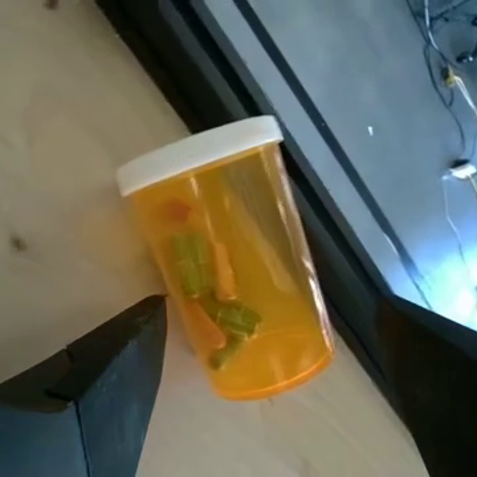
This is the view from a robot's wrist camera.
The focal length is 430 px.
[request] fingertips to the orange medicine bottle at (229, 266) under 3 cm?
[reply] Yes.
